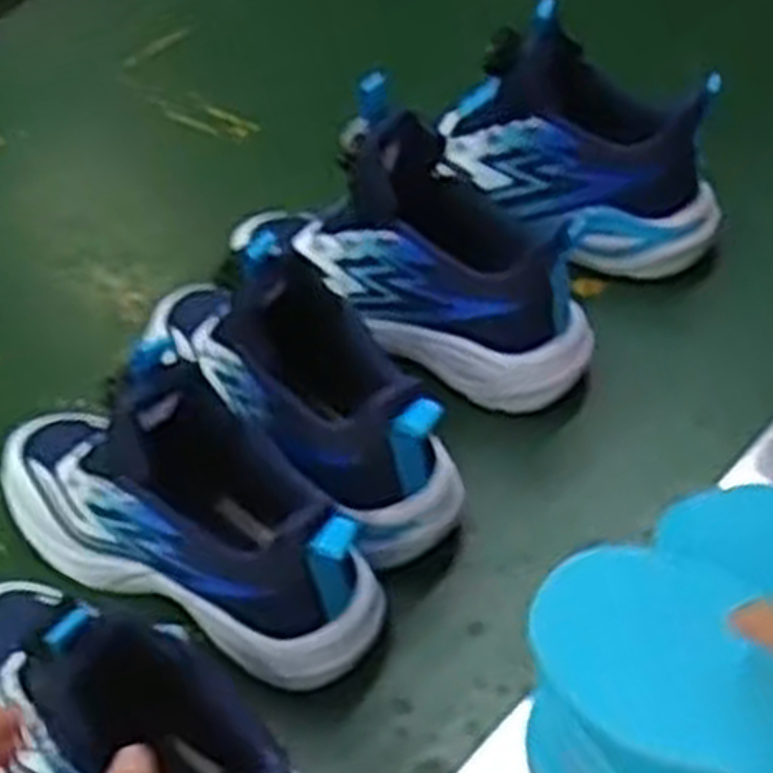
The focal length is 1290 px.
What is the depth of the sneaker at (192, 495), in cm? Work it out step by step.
Edges: (46, 413), (325, 687)
True size parallel to the image plane ≈ 18.2 cm
Size in pixels = sqrt((325 - 46)^2 + (687 - 413)^2) = 391 px
Distance = focal length * true size / size in pixels = 1290 * 18.2 / 391 = 60.0 cm
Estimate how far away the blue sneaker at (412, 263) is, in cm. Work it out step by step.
Edges: (341, 160), (588, 371)
True size parallel to the image plane ≈ 17.9 cm
Size in pixels = sqrt((588 - 341)^2 + (371 - 160)^2) = 325 px
Distance = focal length * true size / size in pixels = 1290 * 17.9 / 325 = 71.0 cm
